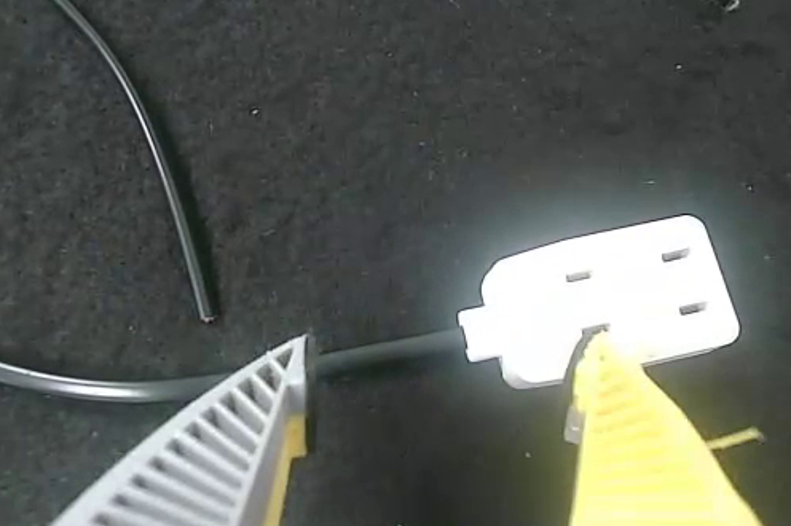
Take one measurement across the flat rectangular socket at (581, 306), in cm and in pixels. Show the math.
Actual span ≈ 5.6 cm
Edge pixels: (463, 331), (722, 278)
Span in pixels = √((722 - 463)² + (331 - 278)²) = 264 px
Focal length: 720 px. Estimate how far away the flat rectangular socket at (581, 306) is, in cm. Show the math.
Distance from the camera = focal length · actual span / span in pixels = 720 · 5.6 / 264 = 15.3 cm
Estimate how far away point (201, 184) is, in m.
0.173
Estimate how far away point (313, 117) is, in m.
0.181
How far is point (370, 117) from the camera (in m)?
0.182
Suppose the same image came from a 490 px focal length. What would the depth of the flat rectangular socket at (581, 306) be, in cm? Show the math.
Distance from the camera = focal length · actual span / span in pixels = 490 · 5.6 / 264 = 10.4 cm
